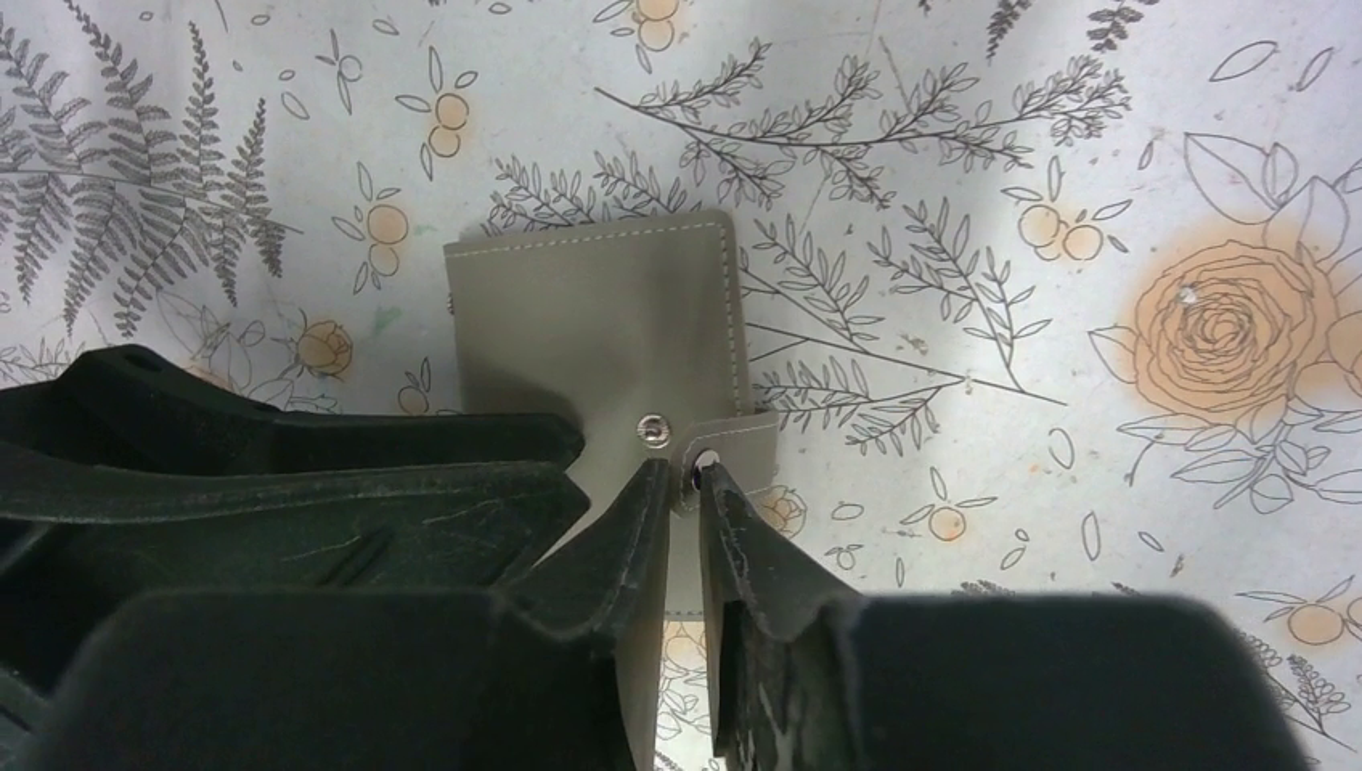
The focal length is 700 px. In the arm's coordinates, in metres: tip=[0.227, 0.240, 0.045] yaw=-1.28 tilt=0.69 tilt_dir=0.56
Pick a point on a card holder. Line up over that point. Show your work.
Card holder: pixel (603, 330)
Spot straight below the gripper: (697, 459)
Gap right in the image ≈ -0.027 m
Gap up in the image ≈ 0.028 m
Image right, in the arm's axes = (cos(yaw), sin(yaw)) = (cos(-1.28), sin(-1.28)) = (0.287, -0.958)
Image up, in the arm's axes = (-sin(yaw), cos(yaw)) = (0.958, 0.287)
Move = gap right × image right + gap up × image up = -0.027 × (0.287, -0.958) + 0.028 × (0.958, 0.287) = (0.019, 0.034) m
Target = tip + move = (0.227, 0.240) + (0.019, 0.034) = (0.246, 0.274) m
Length of the move = √(0.019² + 0.034²) = 0.039 m
Lined up before moving (within 0.02 m)? 0.039 ≥ 0.02, so no
